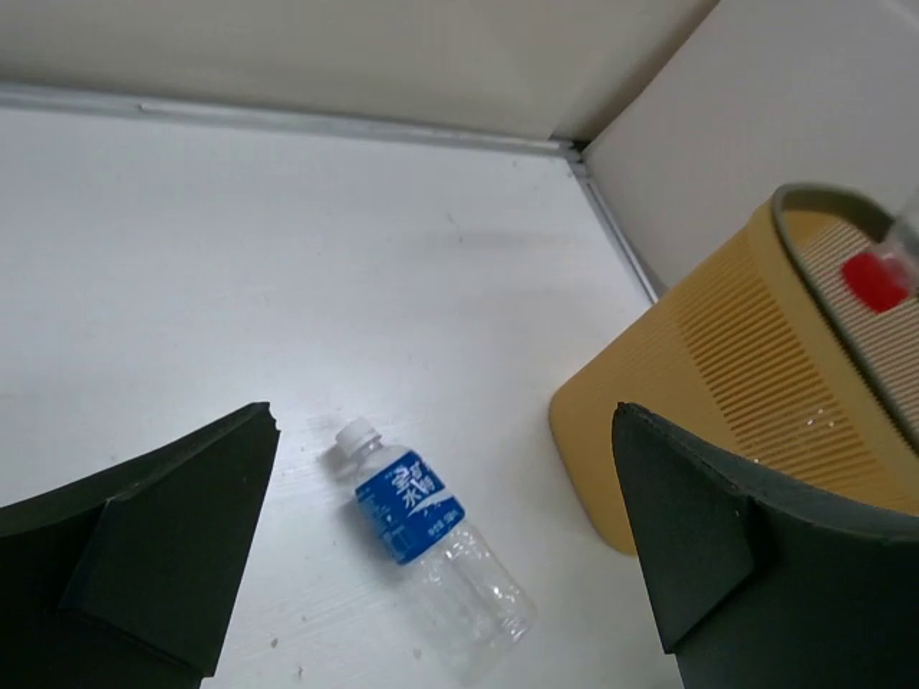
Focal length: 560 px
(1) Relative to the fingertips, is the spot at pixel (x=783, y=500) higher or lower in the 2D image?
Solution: lower
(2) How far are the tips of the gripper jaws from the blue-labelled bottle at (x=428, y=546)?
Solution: approximately 0.30 m
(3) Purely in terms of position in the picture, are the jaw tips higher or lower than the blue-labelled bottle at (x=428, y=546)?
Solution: higher
